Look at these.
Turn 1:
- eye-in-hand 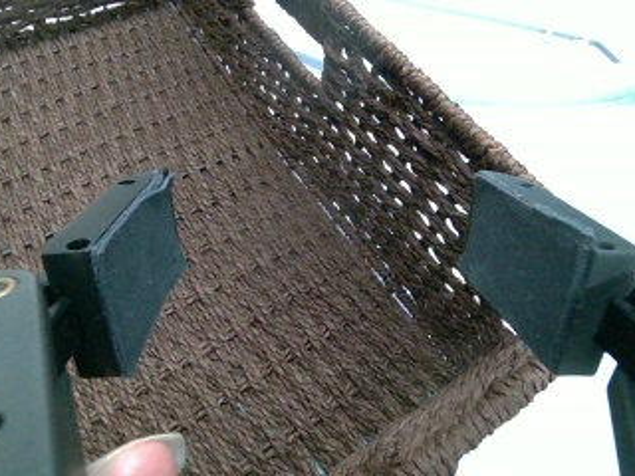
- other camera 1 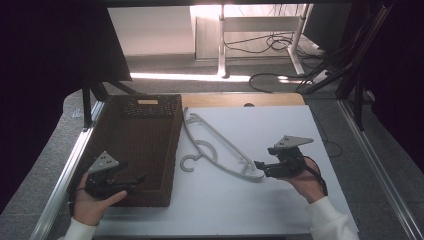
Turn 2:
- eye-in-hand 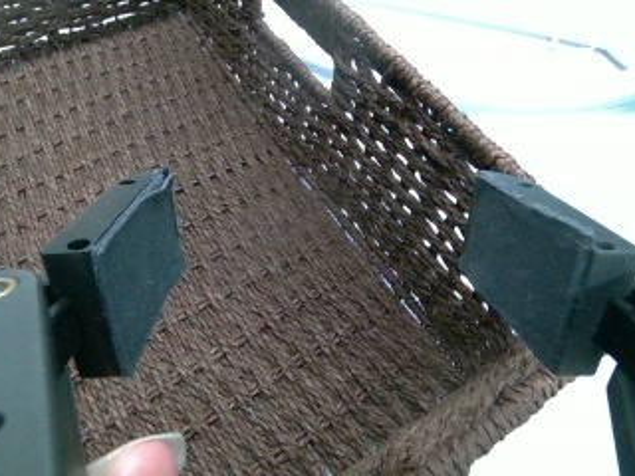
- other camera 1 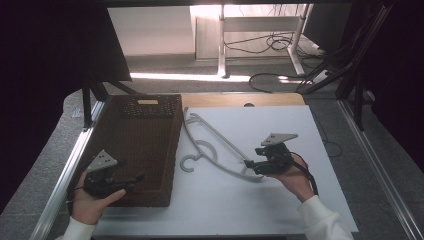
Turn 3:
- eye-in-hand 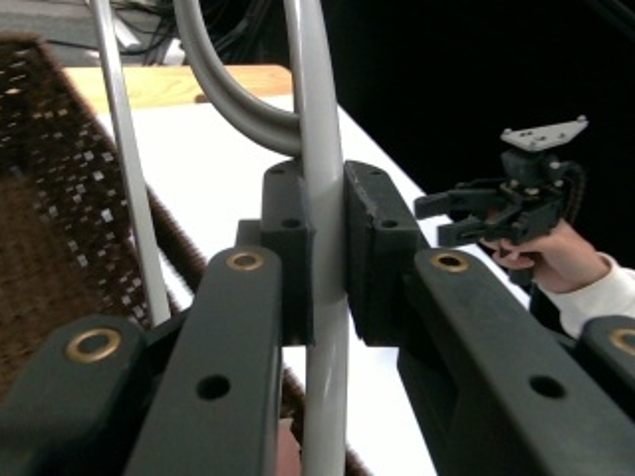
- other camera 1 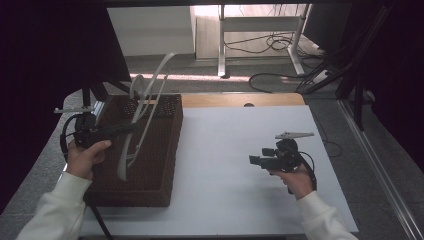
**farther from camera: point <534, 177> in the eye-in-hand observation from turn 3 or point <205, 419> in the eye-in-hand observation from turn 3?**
Point <534, 177> in the eye-in-hand observation from turn 3.

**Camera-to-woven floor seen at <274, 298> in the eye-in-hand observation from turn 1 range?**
9.1 inches.

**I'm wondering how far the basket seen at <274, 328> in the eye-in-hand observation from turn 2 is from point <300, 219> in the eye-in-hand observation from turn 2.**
2.8 inches.

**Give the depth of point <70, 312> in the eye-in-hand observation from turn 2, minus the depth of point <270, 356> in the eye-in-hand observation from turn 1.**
-5.5 inches.

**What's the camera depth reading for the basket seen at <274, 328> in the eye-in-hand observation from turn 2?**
9.0 inches.

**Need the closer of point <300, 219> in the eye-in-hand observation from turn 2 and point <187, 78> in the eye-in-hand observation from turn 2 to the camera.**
Point <300, 219> in the eye-in-hand observation from turn 2.

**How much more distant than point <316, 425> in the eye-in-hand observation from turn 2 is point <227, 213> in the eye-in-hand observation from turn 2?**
2.2 inches.

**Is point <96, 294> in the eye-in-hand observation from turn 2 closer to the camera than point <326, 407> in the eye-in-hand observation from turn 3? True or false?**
True.

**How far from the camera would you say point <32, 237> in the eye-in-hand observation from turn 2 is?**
9.4 inches.

